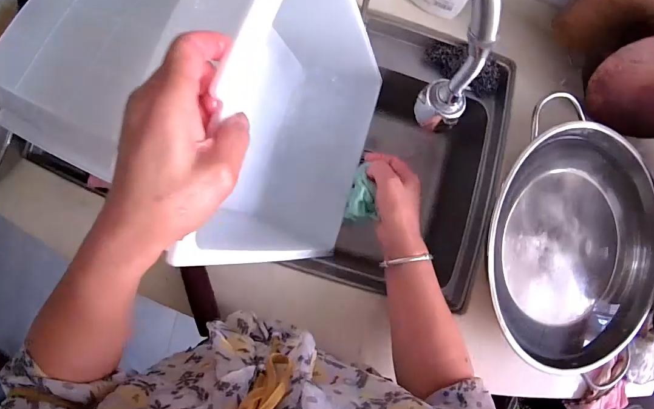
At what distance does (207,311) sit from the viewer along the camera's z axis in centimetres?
40.1

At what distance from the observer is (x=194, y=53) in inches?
7.03

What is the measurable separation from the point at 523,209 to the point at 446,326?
201mm

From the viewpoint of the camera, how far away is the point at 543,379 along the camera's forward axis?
1.512ft

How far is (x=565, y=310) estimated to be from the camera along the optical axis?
1.392ft

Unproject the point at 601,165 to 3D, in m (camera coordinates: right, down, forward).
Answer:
(0.381, -0.044, 0.411)

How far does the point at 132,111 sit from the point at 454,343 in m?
0.357

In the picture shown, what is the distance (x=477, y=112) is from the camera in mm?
692

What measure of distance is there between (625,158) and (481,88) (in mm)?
250

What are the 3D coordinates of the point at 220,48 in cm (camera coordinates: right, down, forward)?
(-6.3, -9.0, 19.8)

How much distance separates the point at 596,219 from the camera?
1.457ft

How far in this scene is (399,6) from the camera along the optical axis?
0.492 metres

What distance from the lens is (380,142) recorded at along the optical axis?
2.230ft

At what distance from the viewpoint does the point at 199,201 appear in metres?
0.180

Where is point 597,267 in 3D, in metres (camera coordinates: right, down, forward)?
(0.390, 0.102, 0.431)

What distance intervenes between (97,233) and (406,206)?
0.319 meters
